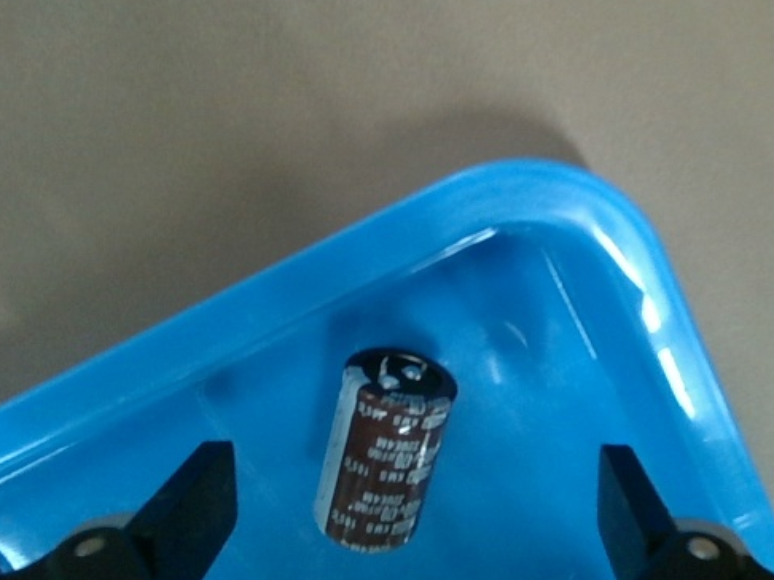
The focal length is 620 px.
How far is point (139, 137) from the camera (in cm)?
15.9
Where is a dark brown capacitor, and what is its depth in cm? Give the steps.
Pixel: (384, 451)
Endpoints: (350, 549), (409, 352)
Size in the image = √((409 - 350)² + (549 - 352)²) = 206 px
Physical size ≈ 5.2 cm
Depth = focal length × physical size / size in the image = 620 × 5.2 / 206 = 15.7 cm
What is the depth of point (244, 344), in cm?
14.2
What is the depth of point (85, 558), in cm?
10.1
